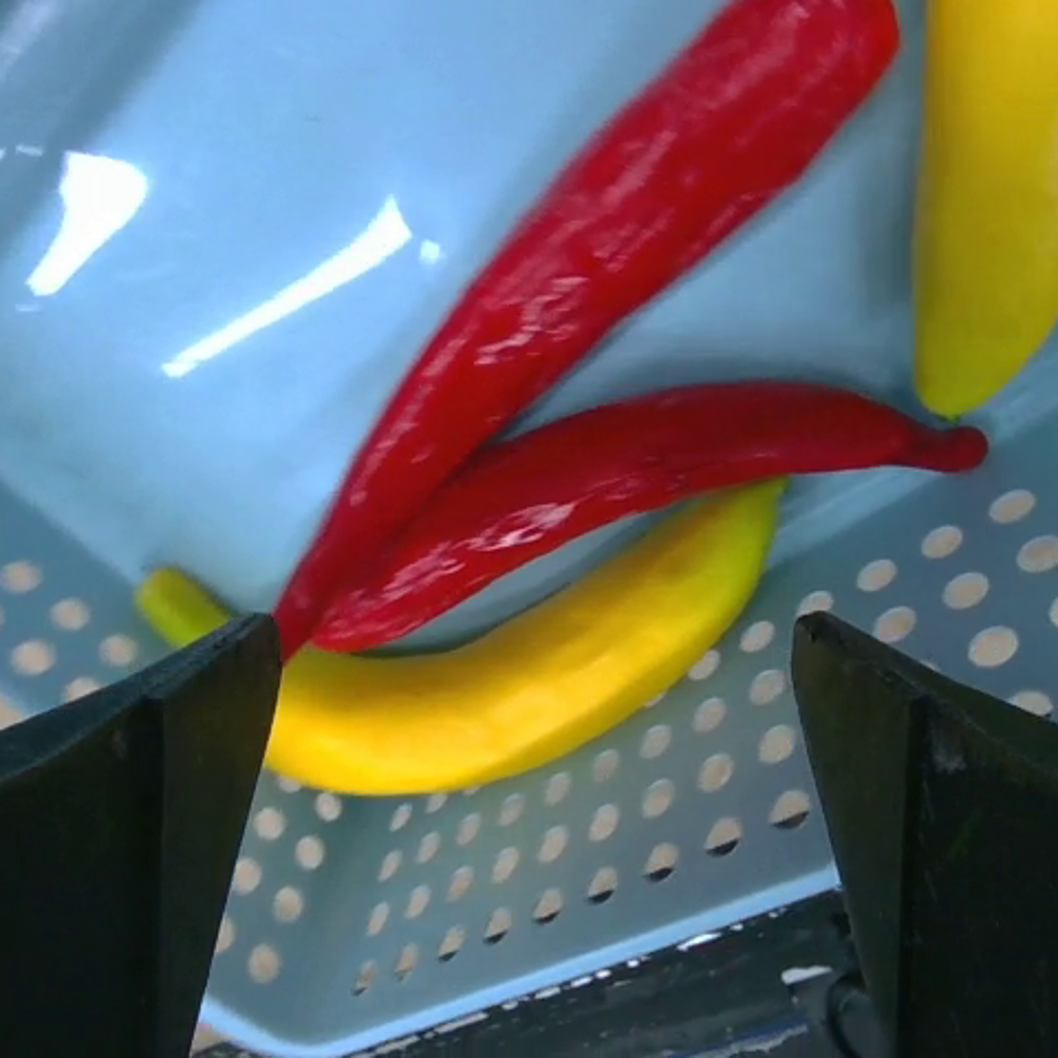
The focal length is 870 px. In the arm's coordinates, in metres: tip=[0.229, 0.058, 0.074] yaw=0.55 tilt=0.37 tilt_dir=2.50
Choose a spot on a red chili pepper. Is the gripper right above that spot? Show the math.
Red chili pepper: at (763, 87)
Spot straight below the gripper: (560, 529)
Offset right in the picture ≈ 0.031 m
Offset up in the picture ≈ 0.082 m
Picture right, in the arm's axes = (cos(yaw), sin(yaw)) = (cos(0.55), sin(0.55)) = (0.853, 0.523)
Picture up, in the arm's axes = (-sin(yaw), cos(yaw)) = (-0.523, 0.853)
Move = offset right * picture right + offset up * picture up = 0.031 * (0.853, 0.523) + 0.082 * (-0.523, 0.853) = (-0.016, 0.086) m
Target = tip + move = (0.229, 0.058) + (-0.016, 0.086) = (0.213, 0.144) m
Distance to move = sqrt((-0.016)^2 + 0.086^2) = 0.087 m
Lined up (within 0.02 m)? 0.087 >= 0.02, so no
